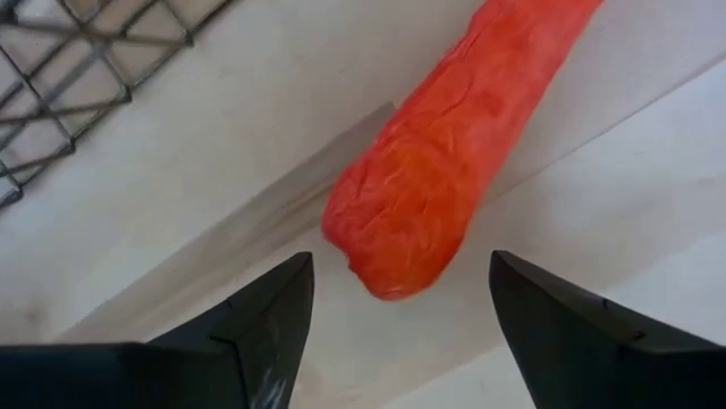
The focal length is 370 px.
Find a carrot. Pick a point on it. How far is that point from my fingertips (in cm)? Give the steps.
Where the fingertips would meet: at (403, 269), depth ~ 10.9 cm
Carrot: at (410, 191), depth ~ 8.0 cm
Ahead = object depth - fingertip depth = 8.0 - 10.9 = -2.9 cm
Right of the fingertips ~ -0.1 cm
Down from the fingertips ~ -2.2 cm
Straight-line distance = sqrt(ahead**2 + right**2 + down**2) = sqrt((-2.9)**2 + (-0.1)**2 + (-2.2)**2) = 3.6 cm
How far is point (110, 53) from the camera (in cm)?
12.4
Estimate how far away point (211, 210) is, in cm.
13.0
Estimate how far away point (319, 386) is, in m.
0.137
